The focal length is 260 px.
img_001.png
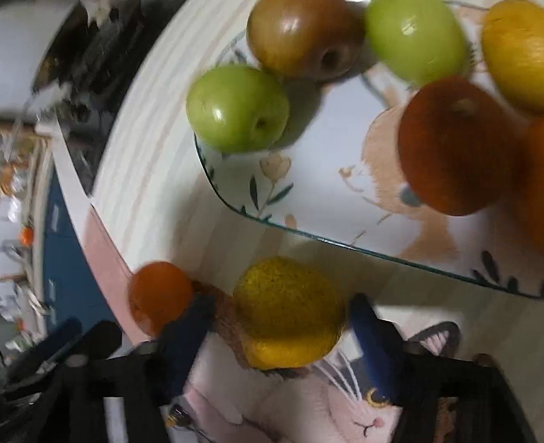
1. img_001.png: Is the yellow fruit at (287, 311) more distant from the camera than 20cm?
No
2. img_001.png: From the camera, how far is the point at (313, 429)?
13.2cm
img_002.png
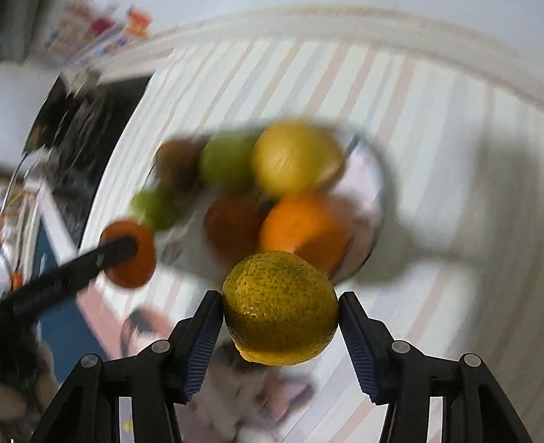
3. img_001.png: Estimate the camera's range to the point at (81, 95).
30.4cm
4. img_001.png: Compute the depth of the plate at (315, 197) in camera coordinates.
13.3cm
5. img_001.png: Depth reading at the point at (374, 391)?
11.7cm
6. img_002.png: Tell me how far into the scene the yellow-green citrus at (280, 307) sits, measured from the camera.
9.2cm
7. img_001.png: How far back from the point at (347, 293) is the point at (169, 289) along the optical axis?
3.2cm
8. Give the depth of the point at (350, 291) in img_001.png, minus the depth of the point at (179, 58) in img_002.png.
-25.8cm
